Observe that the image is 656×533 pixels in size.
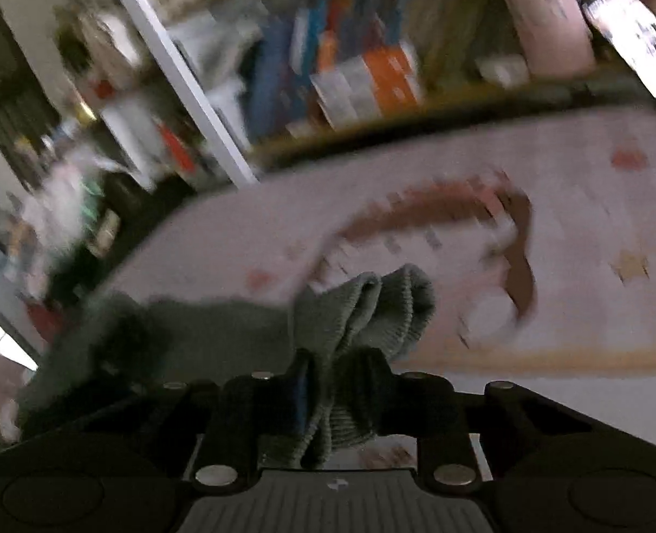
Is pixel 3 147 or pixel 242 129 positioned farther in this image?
pixel 3 147

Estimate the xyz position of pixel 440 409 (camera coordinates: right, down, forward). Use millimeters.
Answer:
(23, 29, 77)

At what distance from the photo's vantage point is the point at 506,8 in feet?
1.29

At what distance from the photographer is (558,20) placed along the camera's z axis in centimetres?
31.4

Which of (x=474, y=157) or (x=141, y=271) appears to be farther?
(x=141, y=271)

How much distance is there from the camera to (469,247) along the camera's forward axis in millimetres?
285

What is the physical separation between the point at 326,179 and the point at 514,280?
0.34 metres

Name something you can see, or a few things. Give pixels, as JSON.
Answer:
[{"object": "garment", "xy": [197, 324]}]

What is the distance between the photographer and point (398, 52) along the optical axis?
458mm

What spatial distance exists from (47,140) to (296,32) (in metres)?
1.12

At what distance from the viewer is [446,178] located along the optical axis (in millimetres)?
384

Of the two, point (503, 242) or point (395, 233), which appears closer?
point (503, 242)

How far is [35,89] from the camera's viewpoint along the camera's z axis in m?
1.36

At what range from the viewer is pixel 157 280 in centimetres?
54.3

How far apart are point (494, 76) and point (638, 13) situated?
0.672 feet

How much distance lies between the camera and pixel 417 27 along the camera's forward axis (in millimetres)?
467

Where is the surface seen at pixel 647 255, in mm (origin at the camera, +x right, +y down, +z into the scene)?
(197, -6, 192)

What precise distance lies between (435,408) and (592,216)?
0.24 meters
